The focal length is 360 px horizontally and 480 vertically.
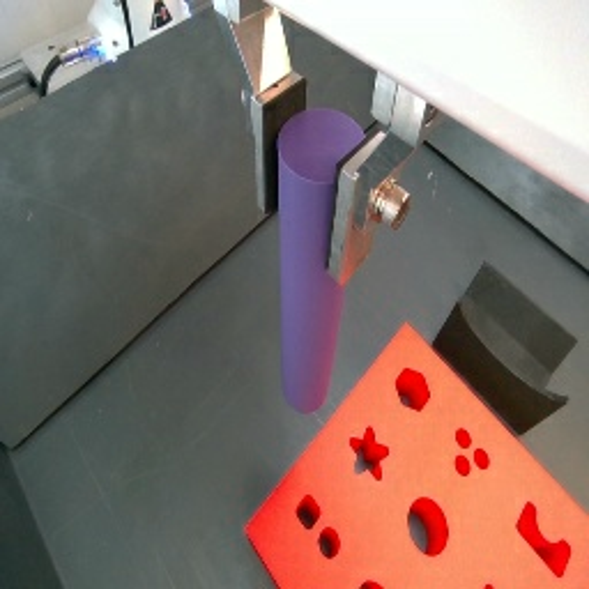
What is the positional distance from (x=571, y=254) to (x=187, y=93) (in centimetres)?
53.5

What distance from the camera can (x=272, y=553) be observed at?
0.29 metres

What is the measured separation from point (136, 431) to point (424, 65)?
1.271 feet

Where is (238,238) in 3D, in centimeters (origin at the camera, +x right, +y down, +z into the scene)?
(-6.5, -5.8, 47.8)

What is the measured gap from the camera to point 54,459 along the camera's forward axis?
1.189 ft

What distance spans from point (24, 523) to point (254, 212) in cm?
34.9

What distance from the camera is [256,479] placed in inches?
14.38

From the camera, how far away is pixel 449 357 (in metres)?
0.42

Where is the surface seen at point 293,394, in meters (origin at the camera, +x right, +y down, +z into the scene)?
(0.004, 0.049, 0.242)

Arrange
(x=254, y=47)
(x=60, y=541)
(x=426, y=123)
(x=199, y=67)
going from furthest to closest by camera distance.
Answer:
1. (x=199, y=67)
2. (x=60, y=541)
3. (x=254, y=47)
4. (x=426, y=123)

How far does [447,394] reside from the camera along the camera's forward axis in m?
0.36

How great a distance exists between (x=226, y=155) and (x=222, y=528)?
1.059ft

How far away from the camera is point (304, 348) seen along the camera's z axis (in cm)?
20.1

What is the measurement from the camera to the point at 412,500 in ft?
1.04

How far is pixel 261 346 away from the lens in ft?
1.40

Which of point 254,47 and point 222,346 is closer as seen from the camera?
point 254,47

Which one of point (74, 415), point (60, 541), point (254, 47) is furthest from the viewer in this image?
point (74, 415)

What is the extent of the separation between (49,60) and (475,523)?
781 mm

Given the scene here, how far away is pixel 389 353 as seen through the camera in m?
0.38

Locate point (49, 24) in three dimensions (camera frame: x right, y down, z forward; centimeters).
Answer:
(-42.5, -36.5, 63.7)

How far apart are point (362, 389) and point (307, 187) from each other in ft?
0.84

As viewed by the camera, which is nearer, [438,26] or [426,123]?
[438,26]

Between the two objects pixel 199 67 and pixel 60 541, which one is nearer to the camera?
pixel 60 541
